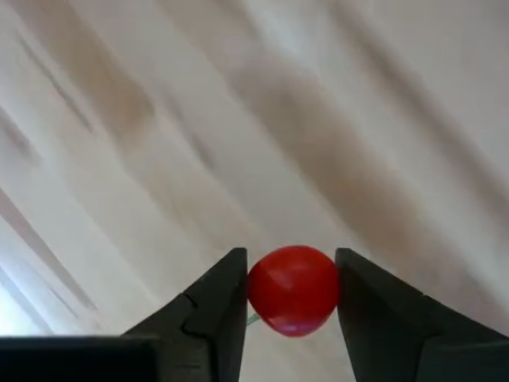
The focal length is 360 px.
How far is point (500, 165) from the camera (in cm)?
20.3
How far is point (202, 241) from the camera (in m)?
0.238
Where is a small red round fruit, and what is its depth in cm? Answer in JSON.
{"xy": [294, 292], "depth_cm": 9.4}
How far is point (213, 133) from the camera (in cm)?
23.0
